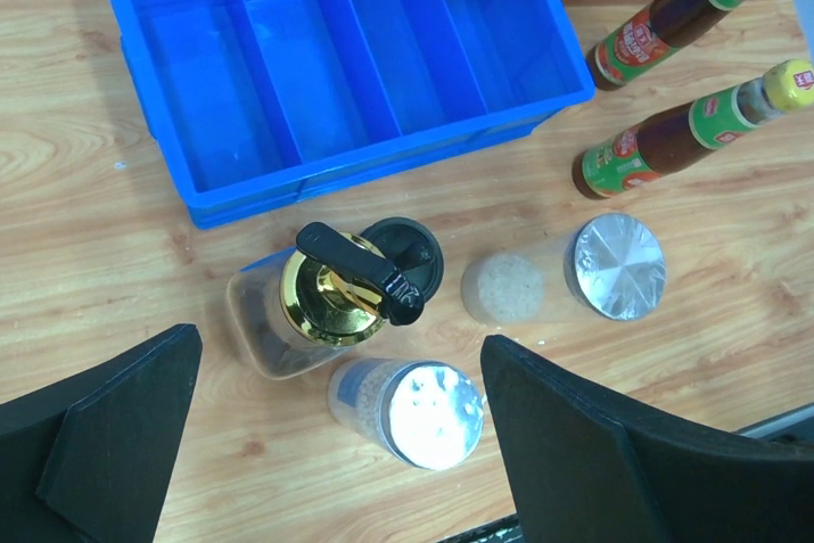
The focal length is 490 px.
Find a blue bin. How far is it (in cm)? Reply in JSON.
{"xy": [309, 93], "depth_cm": 43.3}
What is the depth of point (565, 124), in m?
0.499
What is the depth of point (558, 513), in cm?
9.4
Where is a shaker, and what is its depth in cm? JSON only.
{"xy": [584, 272], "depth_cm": 29.8}
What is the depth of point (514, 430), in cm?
11.8
